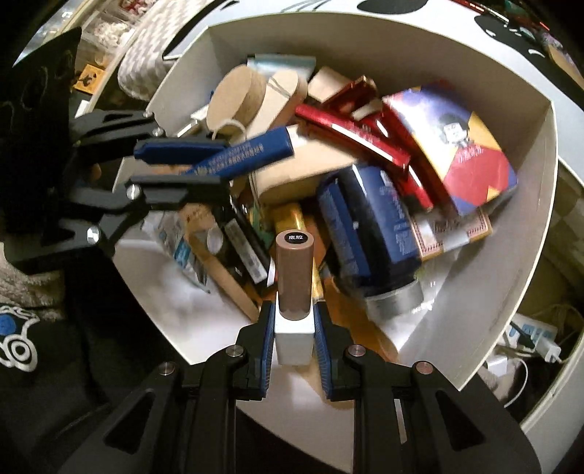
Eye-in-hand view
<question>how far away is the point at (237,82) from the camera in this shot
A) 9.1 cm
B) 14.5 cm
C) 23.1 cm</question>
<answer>B</answer>
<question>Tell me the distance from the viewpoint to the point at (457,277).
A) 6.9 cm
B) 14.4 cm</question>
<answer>B</answer>
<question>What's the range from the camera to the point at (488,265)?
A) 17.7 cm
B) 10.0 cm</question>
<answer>B</answer>
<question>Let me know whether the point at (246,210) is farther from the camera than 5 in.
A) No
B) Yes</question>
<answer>B</answer>
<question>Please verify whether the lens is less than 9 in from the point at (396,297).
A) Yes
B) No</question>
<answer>A</answer>
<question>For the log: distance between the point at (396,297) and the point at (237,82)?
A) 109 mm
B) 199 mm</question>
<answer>B</answer>
